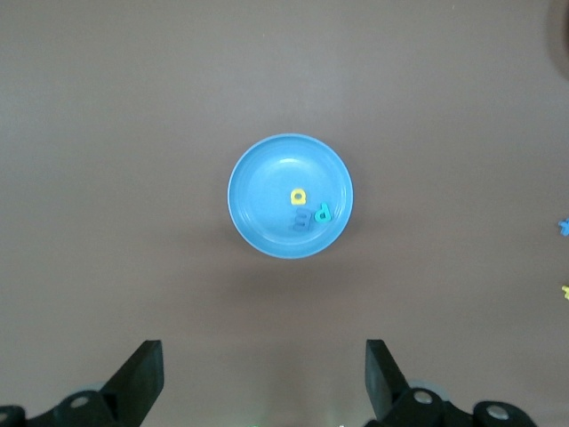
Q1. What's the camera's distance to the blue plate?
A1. Looking through the camera, the blue plate is about 56.1 cm away.

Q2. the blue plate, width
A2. Side to side, the width of the blue plate is about 19.6 cm.

